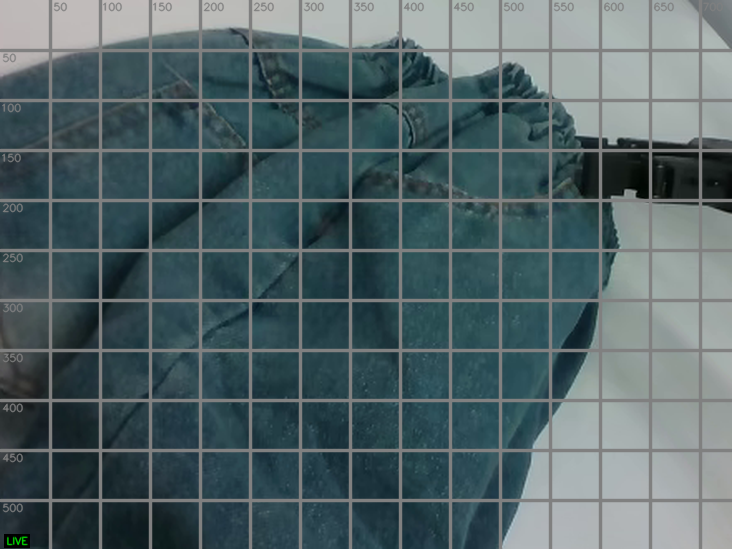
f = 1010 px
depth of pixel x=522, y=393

33 cm.

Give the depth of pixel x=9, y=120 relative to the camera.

33 cm.

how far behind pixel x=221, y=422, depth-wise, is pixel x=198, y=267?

5 cm.

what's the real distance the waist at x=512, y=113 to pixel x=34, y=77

18 cm.

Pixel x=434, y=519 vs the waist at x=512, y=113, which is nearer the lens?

Pixel x=434, y=519.

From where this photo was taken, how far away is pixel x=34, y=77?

35 cm.

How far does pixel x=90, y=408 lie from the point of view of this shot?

26 cm.

